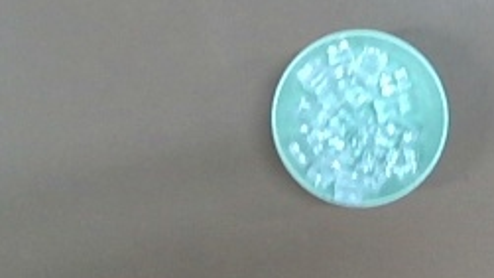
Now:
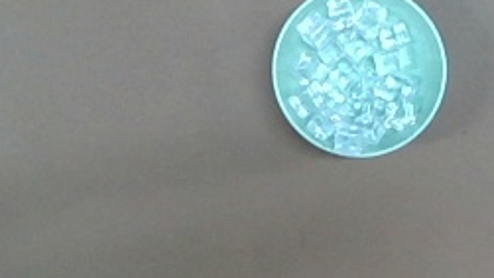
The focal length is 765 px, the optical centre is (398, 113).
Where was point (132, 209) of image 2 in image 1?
[130, 256]
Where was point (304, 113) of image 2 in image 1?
[303, 161]
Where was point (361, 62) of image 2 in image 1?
[361, 108]
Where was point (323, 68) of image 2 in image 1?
[323, 114]
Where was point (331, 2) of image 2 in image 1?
[332, 49]
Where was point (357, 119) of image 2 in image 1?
[357, 166]
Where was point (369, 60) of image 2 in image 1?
[369, 106]
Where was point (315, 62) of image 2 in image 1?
[315, 108]
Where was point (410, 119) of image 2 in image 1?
[411, 167]
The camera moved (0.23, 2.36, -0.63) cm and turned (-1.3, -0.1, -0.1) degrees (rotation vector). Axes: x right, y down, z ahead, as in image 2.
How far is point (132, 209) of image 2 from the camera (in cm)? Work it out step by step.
In image 1: (130, 256)
Lens distortion: small
With the camera's turn undone = (130, 256) rotated by (1.3, 0.1, 0.1) degrees = (132, 238)
Shift in y = 238 - 209 = 29 px
Pixels from centre = 238 - 113 = 125 px
Depth = (focal length · move down - pixels from centre · move ahead) / shift = (765 · 2.36 - 125 · (-0.63)) / 29 = (1805.4 - (-78.75)) / 29 = 1884.15 / 29 = 65.0 cm
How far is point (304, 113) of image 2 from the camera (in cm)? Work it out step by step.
In image 1: (303, 161)
Lens distortion: small
With the camera's turn undone = (303, 161) rotated by (1.3, 0.1, 0.1) degrees = (304, 143)
Shift in y = 143 - 113 = 30 px
Pixels from centre = 143 - 113 = 30 px
Depth = (focal length · move down - pixels from centre · move ahead) / shift = (765 · 2.36 - 30 · (-0.63)) / 30 = (1805.4 - (-18.9)) / 30 = 1824.3 / 30 = 60.8 cm
